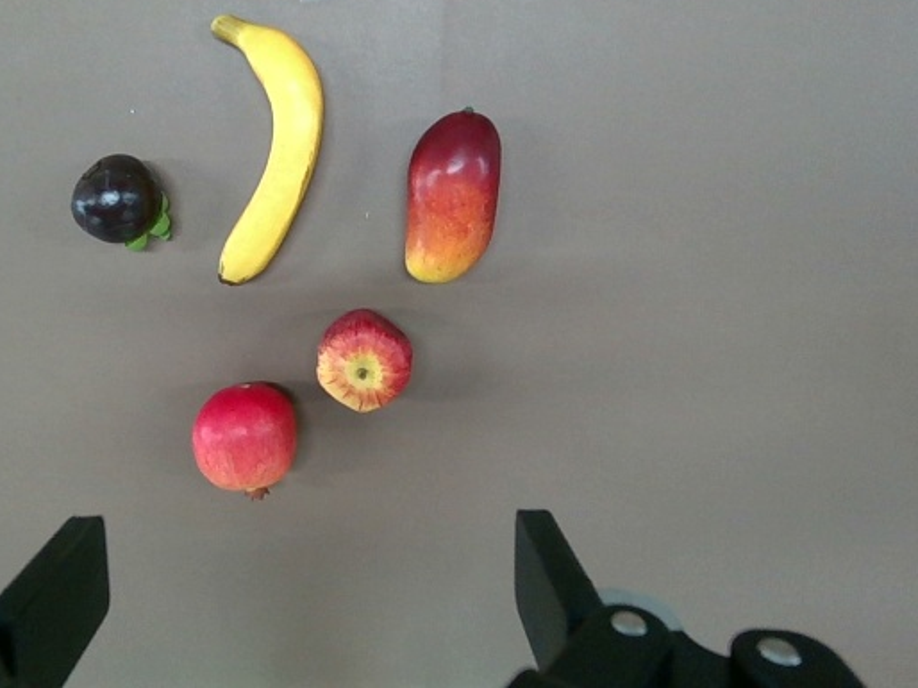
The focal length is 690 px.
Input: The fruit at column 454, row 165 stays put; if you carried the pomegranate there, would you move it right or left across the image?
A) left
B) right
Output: B)
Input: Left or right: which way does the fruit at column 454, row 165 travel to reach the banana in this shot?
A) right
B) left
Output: B)
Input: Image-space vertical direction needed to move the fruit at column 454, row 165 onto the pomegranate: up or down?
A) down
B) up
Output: A)
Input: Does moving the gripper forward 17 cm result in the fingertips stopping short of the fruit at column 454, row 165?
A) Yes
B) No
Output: A)
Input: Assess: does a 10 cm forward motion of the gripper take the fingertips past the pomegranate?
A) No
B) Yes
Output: A)
